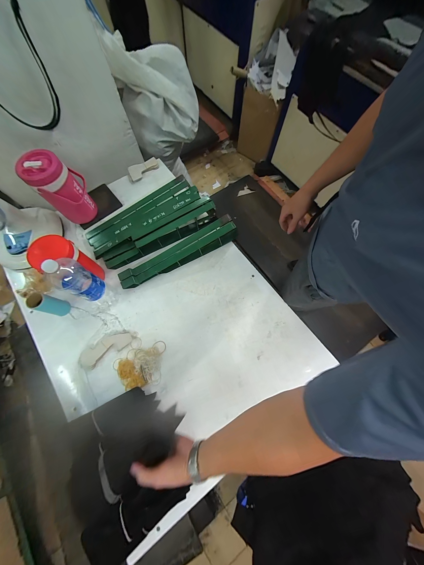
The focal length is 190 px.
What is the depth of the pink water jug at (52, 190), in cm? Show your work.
Edges: (24, 153), (96, 216)
Real size ~ 37.2 cm
Apparent size = sqrt((96 - 24)**2 + (216 - 153)**2) = 96 px
Distance from the camera = focal length * real size / apparent size = 190 * 37.2 / 96 = 73.6 cm
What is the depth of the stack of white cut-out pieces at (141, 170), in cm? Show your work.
Edges: (128, 176), (158, 164)
Real size ~ 15.8 cm
Apparent size = sqrt((158 - 128)**2 + (176 - 164)**2) = 32 px
Distance from the camera = focal length * real size / apparent size = 190 * 15.8 / 32 = 93.8 cm
